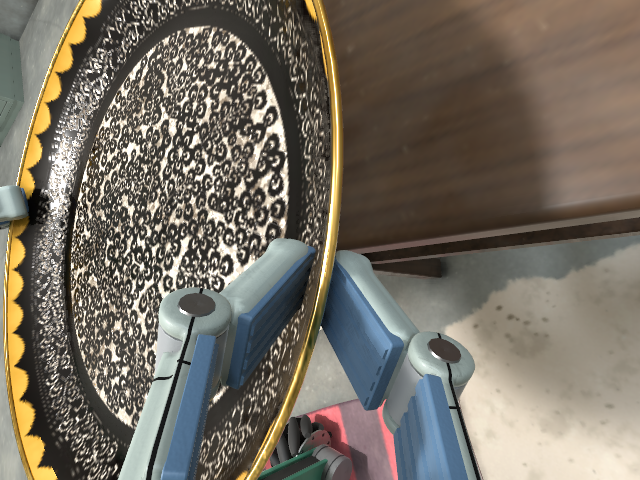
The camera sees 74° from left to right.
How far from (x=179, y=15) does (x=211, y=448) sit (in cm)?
22.4

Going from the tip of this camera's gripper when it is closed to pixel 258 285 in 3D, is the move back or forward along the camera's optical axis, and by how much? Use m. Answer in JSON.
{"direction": "back", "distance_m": 0.025}

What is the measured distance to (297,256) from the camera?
0.119 metres

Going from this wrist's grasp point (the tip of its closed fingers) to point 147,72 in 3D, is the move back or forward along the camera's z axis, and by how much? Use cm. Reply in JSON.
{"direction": "forward", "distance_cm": 13.2}

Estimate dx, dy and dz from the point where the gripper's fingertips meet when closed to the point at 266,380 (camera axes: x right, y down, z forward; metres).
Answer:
(-0.018, 0.036, 0.029)

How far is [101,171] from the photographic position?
11.29 inches

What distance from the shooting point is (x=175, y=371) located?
0.243 feet

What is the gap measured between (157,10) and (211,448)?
0.239 m

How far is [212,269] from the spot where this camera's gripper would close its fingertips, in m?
0.082

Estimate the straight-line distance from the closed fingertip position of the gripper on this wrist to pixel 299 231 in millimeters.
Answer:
37

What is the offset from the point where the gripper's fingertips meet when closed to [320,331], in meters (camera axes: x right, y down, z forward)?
(0.003, 0.156, 0.663)

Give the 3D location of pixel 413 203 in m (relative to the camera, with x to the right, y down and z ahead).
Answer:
(0.044, -0.017, 0.200)

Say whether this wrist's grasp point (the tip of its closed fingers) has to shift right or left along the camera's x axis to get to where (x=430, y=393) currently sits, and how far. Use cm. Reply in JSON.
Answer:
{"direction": "right", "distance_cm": 2.4}

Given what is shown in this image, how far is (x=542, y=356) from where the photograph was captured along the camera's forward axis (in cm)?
55.6

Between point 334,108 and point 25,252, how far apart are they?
0.302 m

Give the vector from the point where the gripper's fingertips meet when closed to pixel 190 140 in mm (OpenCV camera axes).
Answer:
(-65, -67, 92)

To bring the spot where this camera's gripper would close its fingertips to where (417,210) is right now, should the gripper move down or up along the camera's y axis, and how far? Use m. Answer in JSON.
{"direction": "up", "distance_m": 0.030}

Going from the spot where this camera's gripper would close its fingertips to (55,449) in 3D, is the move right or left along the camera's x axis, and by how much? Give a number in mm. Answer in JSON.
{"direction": "left", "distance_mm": 152}

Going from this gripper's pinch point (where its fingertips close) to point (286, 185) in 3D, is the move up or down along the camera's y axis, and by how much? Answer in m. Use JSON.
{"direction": "up", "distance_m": 0.037}

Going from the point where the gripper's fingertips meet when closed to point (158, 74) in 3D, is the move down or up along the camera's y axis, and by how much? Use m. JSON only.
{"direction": "up", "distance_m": 0.113}
